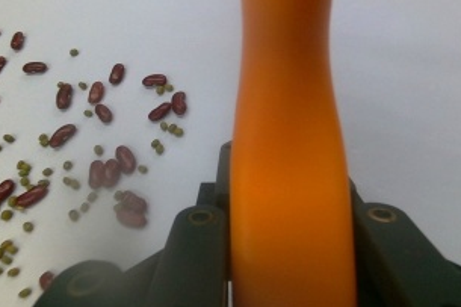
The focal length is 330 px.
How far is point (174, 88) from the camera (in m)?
0.199
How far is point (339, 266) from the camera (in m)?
0.069
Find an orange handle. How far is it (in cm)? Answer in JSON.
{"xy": [292, 226], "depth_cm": 7.2}
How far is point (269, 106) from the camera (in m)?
0.084
